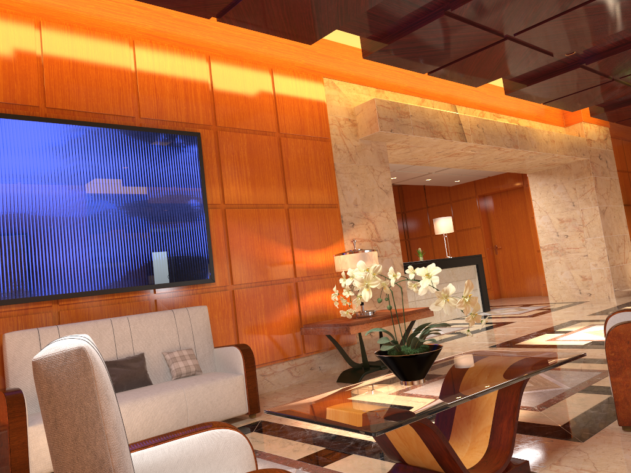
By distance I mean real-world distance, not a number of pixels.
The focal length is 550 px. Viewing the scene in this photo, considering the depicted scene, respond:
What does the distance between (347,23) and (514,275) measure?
34.1 ft

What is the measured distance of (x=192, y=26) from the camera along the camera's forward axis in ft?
18.2

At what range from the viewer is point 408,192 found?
15.8 meters

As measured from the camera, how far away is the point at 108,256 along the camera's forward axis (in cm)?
451

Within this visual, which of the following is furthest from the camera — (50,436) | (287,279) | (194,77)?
(287,279)

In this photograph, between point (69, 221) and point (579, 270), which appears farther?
point (579, 270)

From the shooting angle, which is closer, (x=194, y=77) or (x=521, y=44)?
(x=194, y=77)

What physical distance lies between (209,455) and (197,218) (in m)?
3.50

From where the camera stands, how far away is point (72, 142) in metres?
4.48

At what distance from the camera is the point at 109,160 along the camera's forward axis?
4.66m

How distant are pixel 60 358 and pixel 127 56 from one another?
170 inches

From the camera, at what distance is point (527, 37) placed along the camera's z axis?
5.74 meters

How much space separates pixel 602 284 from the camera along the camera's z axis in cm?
1059

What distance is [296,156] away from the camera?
613 cm

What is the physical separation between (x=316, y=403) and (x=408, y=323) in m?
4.70

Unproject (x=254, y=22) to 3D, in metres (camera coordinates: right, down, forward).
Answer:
(-0.53, -1.65, 4.68)

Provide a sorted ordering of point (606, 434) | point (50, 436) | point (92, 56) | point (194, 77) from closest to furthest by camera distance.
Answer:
point (50, 436), point (606, 434), point (92, 56), point (194, 77)

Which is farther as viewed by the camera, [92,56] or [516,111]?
[516,111]

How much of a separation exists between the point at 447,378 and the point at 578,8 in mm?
4191

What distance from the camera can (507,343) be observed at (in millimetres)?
6622

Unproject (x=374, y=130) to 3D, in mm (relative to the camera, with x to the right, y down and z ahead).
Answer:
(726, -1034, 6735)

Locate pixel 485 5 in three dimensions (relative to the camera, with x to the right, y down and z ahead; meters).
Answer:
(1.52, -1.87, 4.90)

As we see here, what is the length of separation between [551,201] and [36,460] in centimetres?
1051
